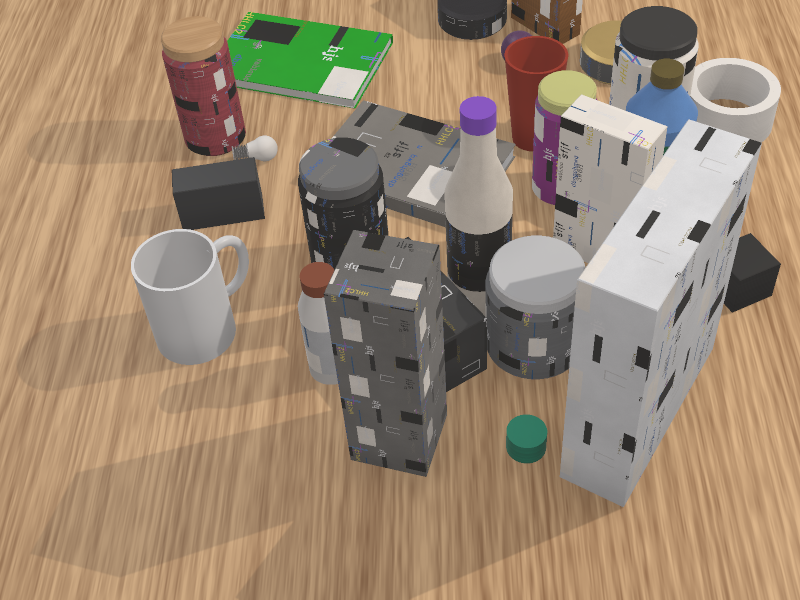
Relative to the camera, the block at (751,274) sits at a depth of 102.4 cm.
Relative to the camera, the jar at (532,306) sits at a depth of 94.0 cm.
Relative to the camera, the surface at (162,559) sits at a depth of 91.6 cm.
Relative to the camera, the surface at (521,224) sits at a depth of 114.8 cm.
